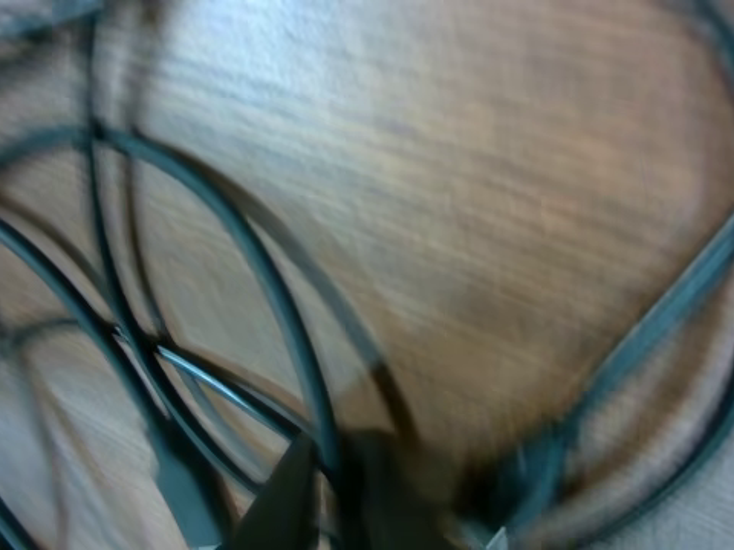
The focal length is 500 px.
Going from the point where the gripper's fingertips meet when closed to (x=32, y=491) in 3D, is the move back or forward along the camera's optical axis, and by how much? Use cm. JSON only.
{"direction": "forward", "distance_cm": 4.3}

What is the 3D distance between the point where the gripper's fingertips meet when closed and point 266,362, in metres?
0.023

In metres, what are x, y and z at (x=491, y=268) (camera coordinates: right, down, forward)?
(0.019, -0.001, 0.078)

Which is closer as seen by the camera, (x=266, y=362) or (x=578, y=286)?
(x=578, y=286)

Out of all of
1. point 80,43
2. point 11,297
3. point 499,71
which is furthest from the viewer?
point 11,297

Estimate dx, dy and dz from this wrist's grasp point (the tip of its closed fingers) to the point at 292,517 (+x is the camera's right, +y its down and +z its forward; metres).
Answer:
(-0.004, -0.004, -0.032)

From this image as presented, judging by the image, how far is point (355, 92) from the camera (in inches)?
3.04

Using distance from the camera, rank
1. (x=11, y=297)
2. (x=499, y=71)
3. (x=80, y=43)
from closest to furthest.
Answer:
(x=499, y=71), (x=80, y=43), (x=11, y=297)

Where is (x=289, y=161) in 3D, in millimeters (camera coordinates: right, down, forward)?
(-13, -19, 84)

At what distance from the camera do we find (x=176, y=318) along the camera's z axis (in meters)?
0.102

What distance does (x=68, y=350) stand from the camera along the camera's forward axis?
0.116 m

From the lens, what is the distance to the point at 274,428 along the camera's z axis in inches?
3.97

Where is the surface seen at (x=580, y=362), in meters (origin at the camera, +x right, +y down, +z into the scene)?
(0.033, 0.013, 0.078)

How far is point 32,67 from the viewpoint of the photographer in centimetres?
9.6

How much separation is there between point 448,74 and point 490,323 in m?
0.039

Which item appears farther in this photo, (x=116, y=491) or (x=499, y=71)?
(x=116, y=491)

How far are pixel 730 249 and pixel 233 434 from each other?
0.306 feet

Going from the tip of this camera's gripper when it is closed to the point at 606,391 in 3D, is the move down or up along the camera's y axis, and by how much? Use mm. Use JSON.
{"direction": "up", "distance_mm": 17}

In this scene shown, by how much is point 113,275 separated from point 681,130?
0.104 metres

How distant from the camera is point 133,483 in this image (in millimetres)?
121

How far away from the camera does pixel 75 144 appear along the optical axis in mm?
98

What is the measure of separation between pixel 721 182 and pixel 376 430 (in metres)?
0.066

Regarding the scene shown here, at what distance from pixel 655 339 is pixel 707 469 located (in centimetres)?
2.2

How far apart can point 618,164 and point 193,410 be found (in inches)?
3.68

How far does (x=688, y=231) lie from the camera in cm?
6.8

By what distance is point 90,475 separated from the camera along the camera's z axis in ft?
0.415

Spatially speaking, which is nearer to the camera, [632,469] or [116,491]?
[632,469]
